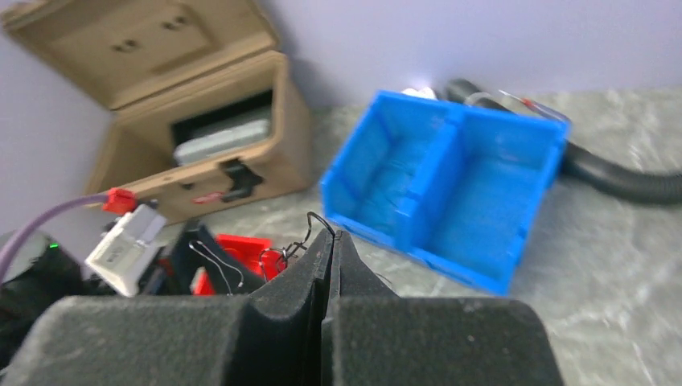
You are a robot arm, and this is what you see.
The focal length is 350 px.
How far away does the spot at pixel (x=170, y=39) sit from the point where this was shot? Give it in inches. Answer in a sentence.
Answer: Along the camera's viewing axis, the spot at pixel (x=170, y=39) is 26.4 inches out.
How far away does the spot at pixel (x=577, y=304) sit from the point where this was shot? Give it in inches. Answer in a sentence.
Answer: Along the camera's viewing axis, the spot at pixel (x=577, y=304) is 17.8 inches out.
How far away does the spot at pixel (x=244, y=162) sit from the point where this was shot? Give it in inches. Answer in a sentence.
Answer: Along the camera's viewing axis, the spot at pixel (x=244, y=162) is 22.5 inches out.
